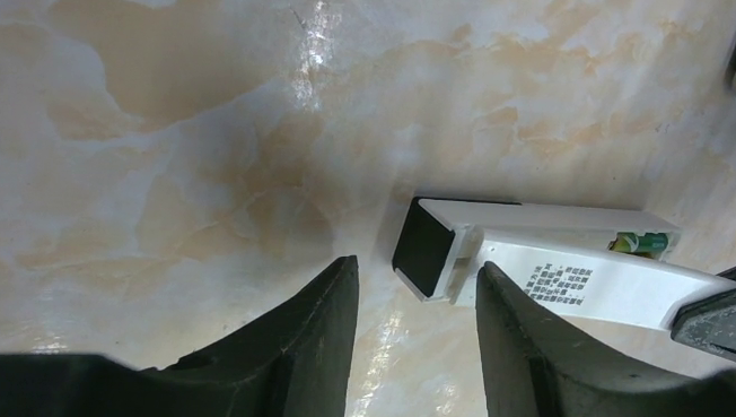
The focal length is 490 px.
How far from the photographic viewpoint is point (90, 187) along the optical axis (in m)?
0.12

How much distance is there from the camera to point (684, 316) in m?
0.18

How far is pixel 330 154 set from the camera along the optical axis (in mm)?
141

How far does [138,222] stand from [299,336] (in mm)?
60

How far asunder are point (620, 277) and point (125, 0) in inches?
6.61

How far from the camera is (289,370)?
0.238ft

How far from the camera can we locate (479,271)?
0.14 meters

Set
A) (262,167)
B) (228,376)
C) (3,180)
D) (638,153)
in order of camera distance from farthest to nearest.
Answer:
(638,153), (262,167), (3,180), (228,376)

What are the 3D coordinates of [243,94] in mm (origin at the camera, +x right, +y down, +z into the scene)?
(-30, -28, 122)

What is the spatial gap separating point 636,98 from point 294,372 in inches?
7.37

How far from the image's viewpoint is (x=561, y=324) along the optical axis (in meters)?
0.09

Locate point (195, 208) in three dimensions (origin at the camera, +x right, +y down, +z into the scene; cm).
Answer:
(-4.4, 0.0, 13.0)

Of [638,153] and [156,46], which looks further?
[638,153]

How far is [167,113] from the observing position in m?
0.12

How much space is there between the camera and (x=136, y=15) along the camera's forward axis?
10.4 centimetres

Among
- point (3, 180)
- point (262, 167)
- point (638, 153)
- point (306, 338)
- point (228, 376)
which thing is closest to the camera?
point (228, 376)

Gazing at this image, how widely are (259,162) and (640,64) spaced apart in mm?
155

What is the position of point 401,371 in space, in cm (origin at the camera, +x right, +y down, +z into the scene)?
(1.4, 6.8, 20.4)

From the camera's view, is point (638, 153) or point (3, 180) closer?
point (3, 180)

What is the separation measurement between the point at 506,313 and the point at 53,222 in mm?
102

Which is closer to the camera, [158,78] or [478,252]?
[158,78]

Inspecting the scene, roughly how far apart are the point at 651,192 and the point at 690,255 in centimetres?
9.6

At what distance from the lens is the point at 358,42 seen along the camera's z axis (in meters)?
0.13
